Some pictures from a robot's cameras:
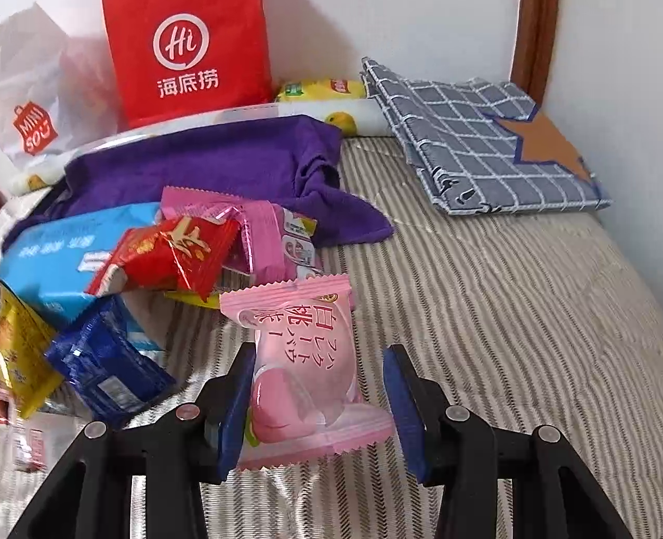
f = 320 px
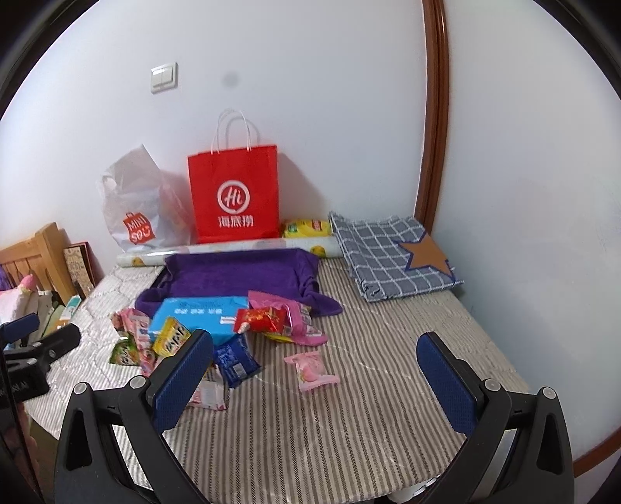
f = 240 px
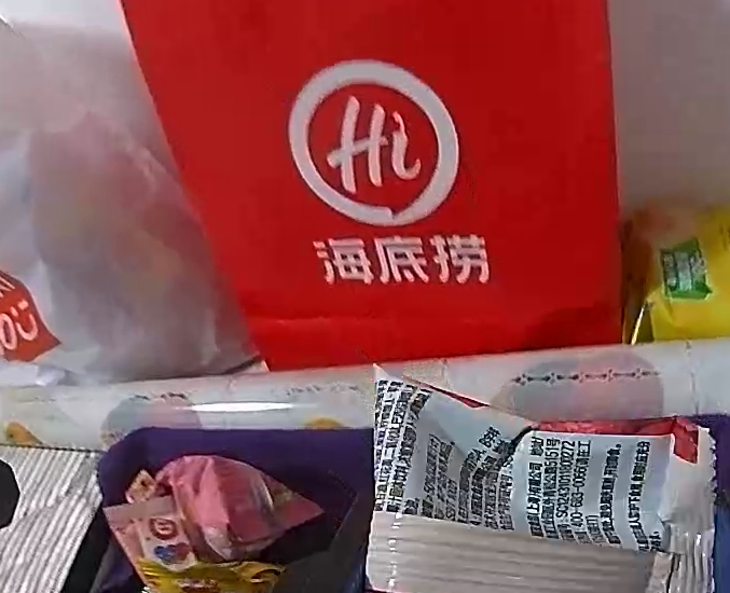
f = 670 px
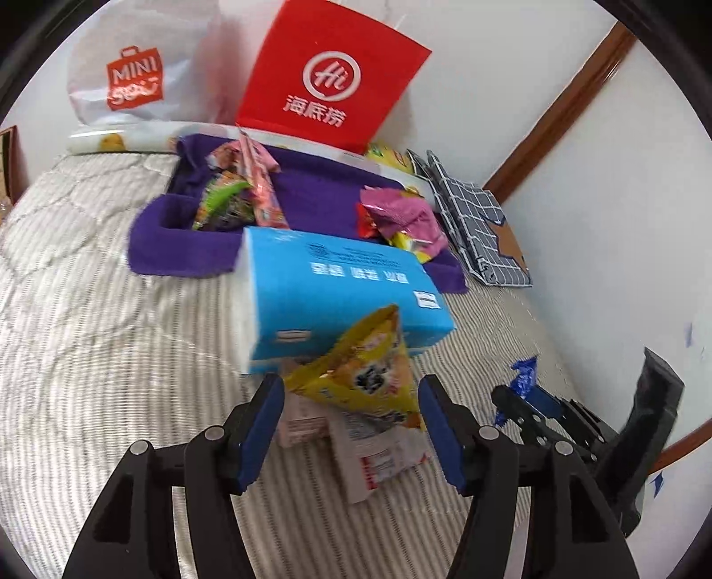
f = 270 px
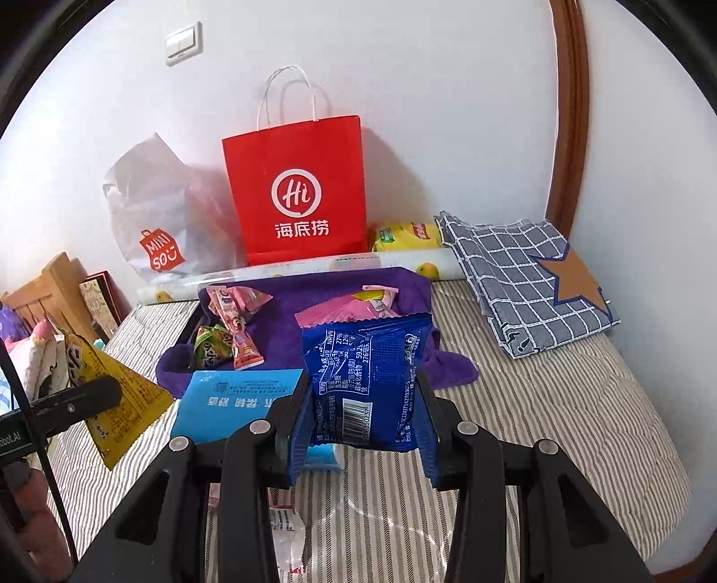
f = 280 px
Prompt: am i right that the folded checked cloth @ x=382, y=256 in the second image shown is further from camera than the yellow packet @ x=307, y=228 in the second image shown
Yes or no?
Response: no

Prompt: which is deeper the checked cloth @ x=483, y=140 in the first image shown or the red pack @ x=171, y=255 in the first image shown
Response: checked cloth

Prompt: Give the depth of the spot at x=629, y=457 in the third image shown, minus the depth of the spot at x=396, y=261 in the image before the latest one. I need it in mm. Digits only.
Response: -115

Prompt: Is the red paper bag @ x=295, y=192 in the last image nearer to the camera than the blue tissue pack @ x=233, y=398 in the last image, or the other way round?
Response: blue tissue pack

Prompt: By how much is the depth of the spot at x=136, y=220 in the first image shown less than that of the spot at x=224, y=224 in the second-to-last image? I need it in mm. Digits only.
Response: 39

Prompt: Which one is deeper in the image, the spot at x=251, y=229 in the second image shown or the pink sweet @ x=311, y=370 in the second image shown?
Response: spot at x=251, y=229 in the second image shown

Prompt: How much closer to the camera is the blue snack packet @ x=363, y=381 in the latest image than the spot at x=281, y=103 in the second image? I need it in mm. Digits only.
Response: 429

